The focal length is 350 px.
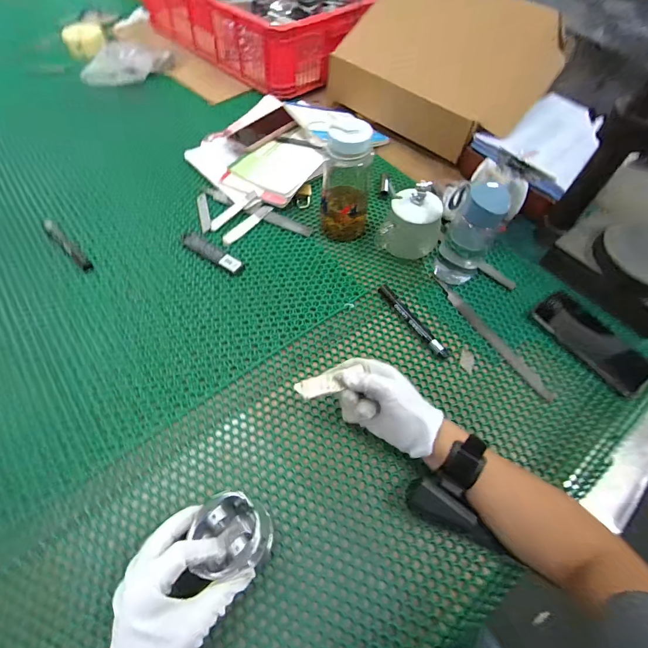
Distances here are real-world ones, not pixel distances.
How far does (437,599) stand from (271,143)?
0.740m

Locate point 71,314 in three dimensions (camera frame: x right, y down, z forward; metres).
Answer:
(-0.367, -0.013, 0.507)

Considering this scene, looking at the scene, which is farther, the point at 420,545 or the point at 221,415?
the point at 221,415

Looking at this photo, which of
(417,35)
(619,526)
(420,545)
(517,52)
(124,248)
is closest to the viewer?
(420,545)

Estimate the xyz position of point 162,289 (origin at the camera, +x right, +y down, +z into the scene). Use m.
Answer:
(-0.249, -0.053, 0.536)

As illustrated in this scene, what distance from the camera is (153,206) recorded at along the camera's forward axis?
630 millimetres

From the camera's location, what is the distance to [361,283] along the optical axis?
56.0 centimetres

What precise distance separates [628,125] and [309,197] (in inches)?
18.08

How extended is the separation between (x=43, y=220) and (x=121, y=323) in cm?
27.4

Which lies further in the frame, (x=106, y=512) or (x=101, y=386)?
(x=101, y=386)

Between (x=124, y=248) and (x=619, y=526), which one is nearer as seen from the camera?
(x=619, y=526)

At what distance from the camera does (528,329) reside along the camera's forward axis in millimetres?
520

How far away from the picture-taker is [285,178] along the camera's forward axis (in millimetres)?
635

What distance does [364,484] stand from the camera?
1.347ft

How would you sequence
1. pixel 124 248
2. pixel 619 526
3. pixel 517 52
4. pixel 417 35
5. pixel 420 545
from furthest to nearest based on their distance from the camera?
pixel 417 35, pixel 517 52, pixel 124 248, pixel 619 526, pixel 420 545

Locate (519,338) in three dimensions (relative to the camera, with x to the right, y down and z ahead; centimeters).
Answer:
(29.0, 2.2, 51.6)

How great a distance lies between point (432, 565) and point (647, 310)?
465 mm

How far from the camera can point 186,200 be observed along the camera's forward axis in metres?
0.637

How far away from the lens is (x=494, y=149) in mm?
638

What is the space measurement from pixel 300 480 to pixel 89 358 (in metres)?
0.324

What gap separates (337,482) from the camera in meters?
0.410

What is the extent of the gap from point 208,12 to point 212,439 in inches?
37.84

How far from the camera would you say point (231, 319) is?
1.680 ft
